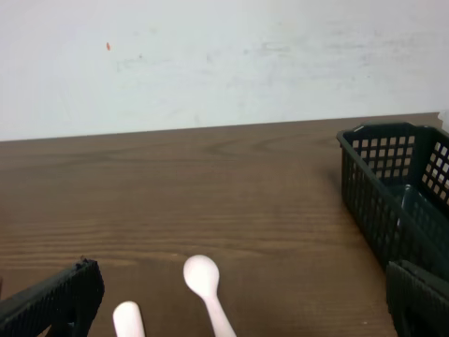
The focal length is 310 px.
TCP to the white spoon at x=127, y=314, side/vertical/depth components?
Left 10 cm, down 16 cm, forward 11 cm.
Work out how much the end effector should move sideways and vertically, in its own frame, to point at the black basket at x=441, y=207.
Right 24 cm, down 13 cm.
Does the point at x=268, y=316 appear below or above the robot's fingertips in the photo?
Below.
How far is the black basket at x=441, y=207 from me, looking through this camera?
36 cm.
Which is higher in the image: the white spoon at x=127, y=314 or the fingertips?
The fingertips.
